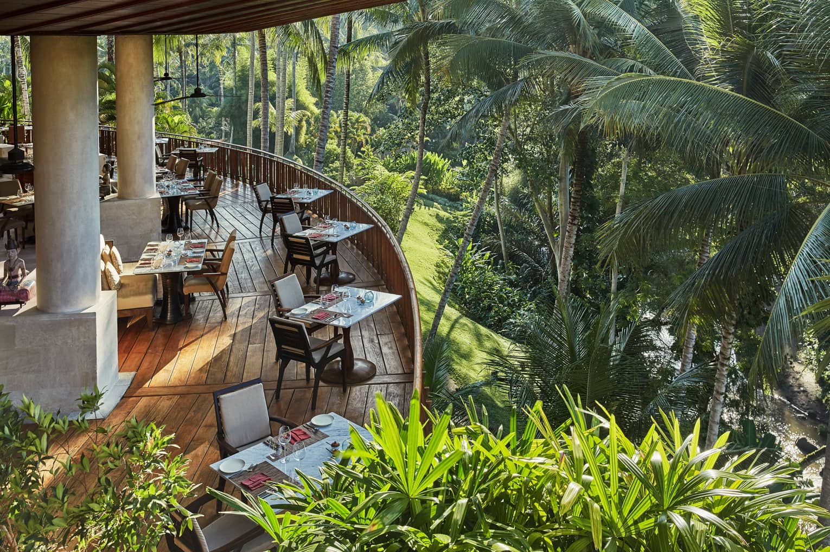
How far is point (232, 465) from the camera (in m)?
4.80
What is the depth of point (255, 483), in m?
4.64
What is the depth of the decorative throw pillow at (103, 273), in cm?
834.4
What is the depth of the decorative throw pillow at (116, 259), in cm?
907.8
